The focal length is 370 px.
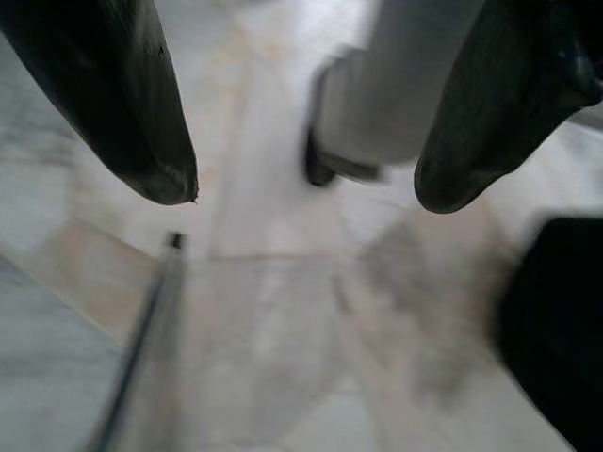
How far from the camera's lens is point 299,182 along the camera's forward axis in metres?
0.600

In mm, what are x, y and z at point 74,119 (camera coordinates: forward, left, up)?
(65, 39, 20)

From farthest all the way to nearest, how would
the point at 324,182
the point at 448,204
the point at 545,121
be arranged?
1. the point at 324,182
2. the point at 448,204
3. the point at 545,121

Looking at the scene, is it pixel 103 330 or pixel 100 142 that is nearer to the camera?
pixel 100 142

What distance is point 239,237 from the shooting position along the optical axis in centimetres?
59.6

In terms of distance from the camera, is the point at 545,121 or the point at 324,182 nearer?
the point at 545,121

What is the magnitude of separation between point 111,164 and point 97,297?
596 mm

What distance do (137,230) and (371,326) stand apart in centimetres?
40.6

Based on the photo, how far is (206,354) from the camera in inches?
23.49

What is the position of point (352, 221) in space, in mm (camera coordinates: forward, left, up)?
(606, -85, 18)

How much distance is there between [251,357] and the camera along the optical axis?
0.601 meters

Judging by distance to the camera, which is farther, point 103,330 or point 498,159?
point 103,330

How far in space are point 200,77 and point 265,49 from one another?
113 millimetres

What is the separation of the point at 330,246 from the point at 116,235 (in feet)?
1.110

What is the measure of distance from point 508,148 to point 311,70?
1.917ft

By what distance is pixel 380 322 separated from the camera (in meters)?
0.612

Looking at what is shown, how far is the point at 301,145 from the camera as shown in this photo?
0.598 metres

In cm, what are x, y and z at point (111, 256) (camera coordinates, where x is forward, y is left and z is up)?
(58.7, 29.6, -3.7)

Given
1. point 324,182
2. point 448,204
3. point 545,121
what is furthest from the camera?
point 324,182

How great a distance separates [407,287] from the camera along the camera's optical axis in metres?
0.616

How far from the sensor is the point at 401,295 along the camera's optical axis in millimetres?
615

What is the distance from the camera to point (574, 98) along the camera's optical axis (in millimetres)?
61

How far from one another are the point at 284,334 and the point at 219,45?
0.474 meters
